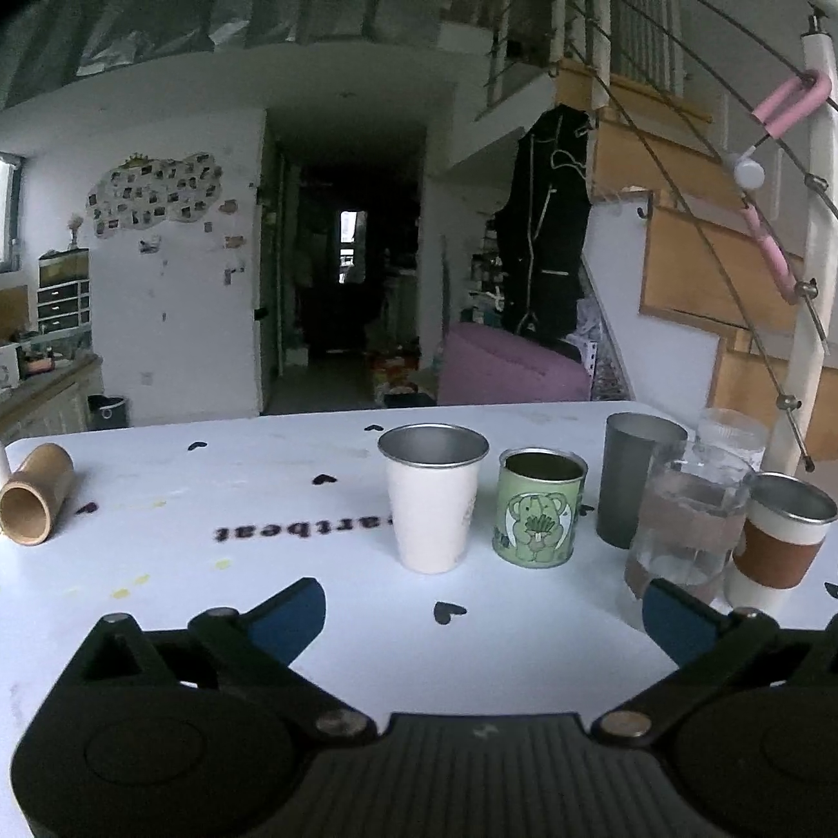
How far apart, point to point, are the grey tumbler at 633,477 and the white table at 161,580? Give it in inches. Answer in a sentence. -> The actual distance between the grey tumbler at 633,477 and the white table at 161,580 is close to 15.5 in.
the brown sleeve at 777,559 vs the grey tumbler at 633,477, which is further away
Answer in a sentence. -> Depth comparison of the brown sleeve at 777,559 and the grey tumbler at 633,477: the farther is the grey tumbler.
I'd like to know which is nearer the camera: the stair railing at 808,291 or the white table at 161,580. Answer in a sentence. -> Between the stair railing at 808,291 and the white table at 161,580, the one more in the foreground is the white table.
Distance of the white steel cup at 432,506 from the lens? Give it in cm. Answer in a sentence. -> Relative to the camera, the white steel cup at 432,506 sits at a depth of 33.2 cm.
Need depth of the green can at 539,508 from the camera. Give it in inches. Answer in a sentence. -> From the viewpoint of this photo, the green can at 539,508 is 14.2 in away.
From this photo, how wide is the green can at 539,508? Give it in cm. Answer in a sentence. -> To grasp the green can at 539,508, the gripper must open about 6.3 cm.
